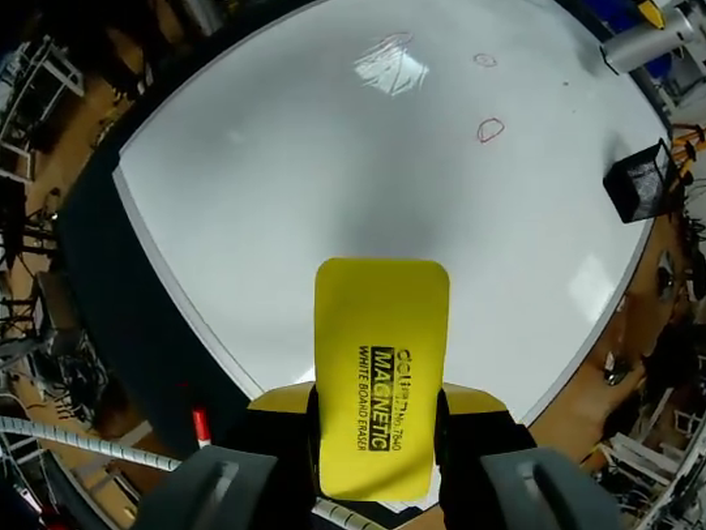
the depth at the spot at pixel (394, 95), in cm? About 24.4 cm.
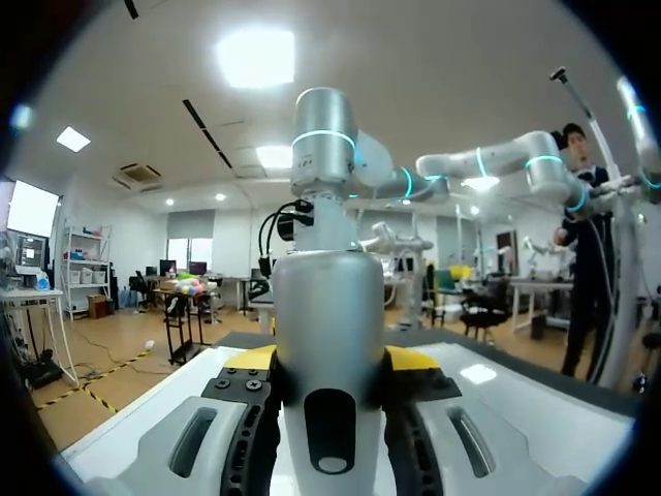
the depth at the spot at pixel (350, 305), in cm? About 7.7 cm.
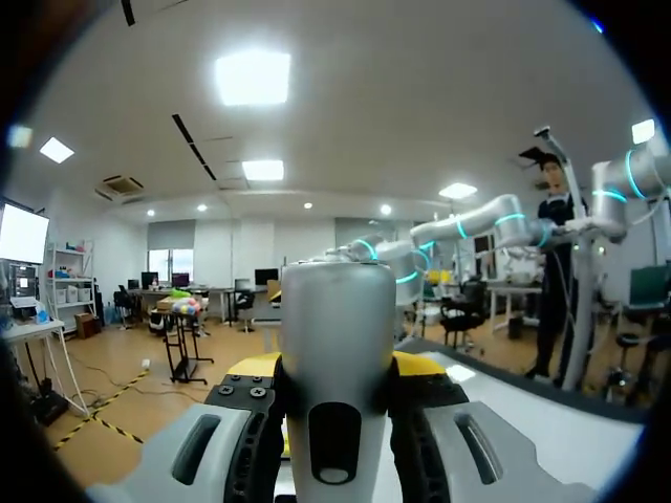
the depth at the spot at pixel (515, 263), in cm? About 304.8 cm.
